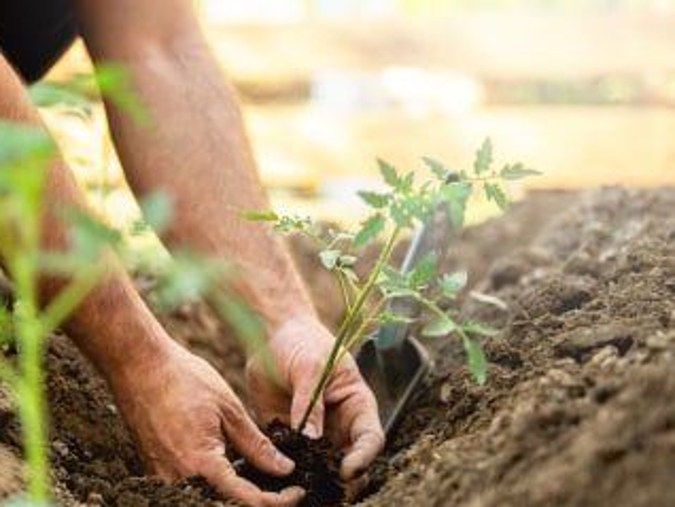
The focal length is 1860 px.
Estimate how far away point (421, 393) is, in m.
1.500
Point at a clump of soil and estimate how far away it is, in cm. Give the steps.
Position in the image: (306, 469)
Opposite edges: (264, 429), (347, 499)
Apparent span = sqrt((347 - 264)**2 + (499 - 429)**2) = 109 px
Actual span ~ 7.8 cm
Depth = focal length * actual span / apparent span = 1860 * 7.8 / 109 = 133.1 cm
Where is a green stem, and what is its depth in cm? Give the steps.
Position in the image: (349, 327)
Opposite edges: (298, 433), (397, 230)
Apparent span = sqrt((397 - 298)**2 + (433 - 230)**2) = 226 px
Actual span ~ 15.6 cm
Depth = focal length * actual span / apparent span = 1860 * 15.6 / 226 = 128.4 cm
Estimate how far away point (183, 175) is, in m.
1.495
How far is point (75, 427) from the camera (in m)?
1.391
